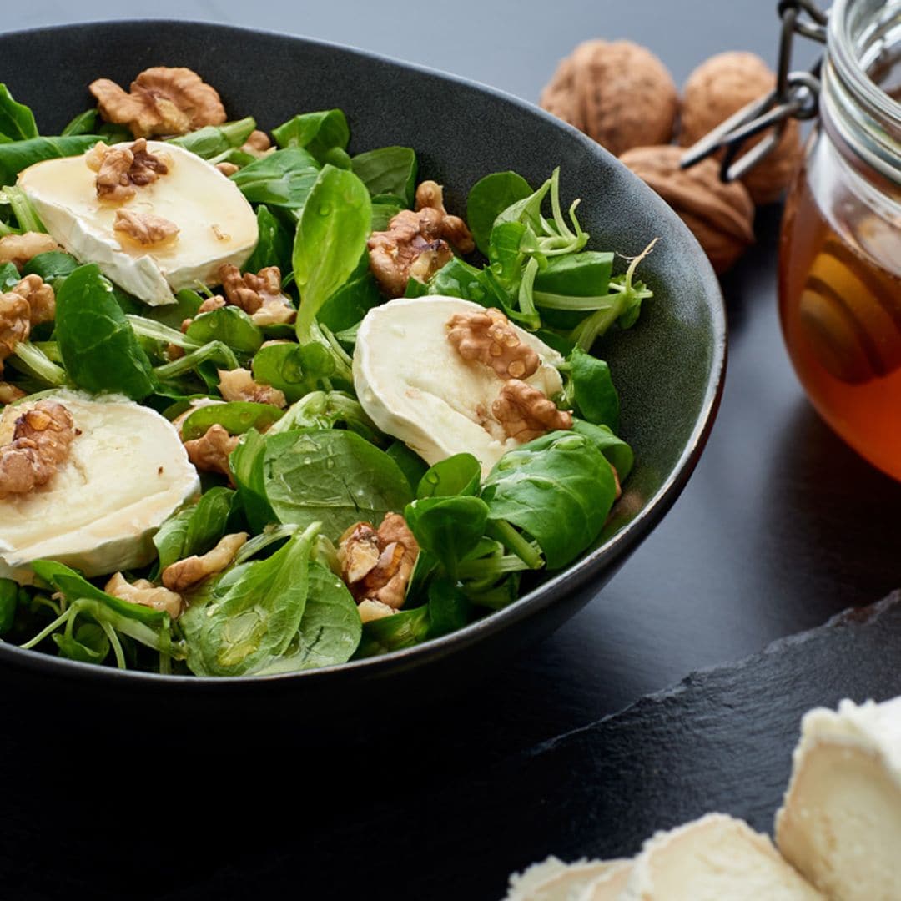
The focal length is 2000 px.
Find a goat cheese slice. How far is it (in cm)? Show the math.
Position in the image: (167, 198)
Endpoints: (19, 186), (255, 239)
Size in the image = √((255 - 19)² + (239 - 186)²) = 242 px
Actual size ≈ 5.2 cm
Depth = focal length · actual size / size in the image = 2000 · 5.2 / 242 = 43.0 cm
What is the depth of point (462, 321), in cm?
40.9
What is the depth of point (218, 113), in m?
0.48
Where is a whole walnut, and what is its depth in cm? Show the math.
Position in the image: (727, 100)
Endpoints: (704, 62), (783, 188)
Size in the image = √((783 - 704)² + (188 - 62)²) = 149 px
Actual size ≈ 4.1 cm
Depth = focal length · actual size / size in the image = 2000 · 4.1 / 149 = 55.0 cm
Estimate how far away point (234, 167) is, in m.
0.46
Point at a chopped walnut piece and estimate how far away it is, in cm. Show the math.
Position in the image: (160, 102)
Endpoints: (98, 100), (222, 103)
Size in the image = √((222 - 98)² + (103 - 100)²) = 124 px
Actual size ≈ 2.9 cm
Depth = focal length · actual size / size in the image = 2000 · 2.9 / 124 = 46.8 cm
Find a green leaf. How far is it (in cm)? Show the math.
Position in the image: (328, 241)
Endpoints: (303, 340), (346, 171)
Size in the image = √((346 - 303)² + (340 - 171)²) = 174 px
Actual size ≈ 3.8 cm
Depth = focal length · actual size / size in the image = 2000 · 3.8 / 174 = 43.7 cm
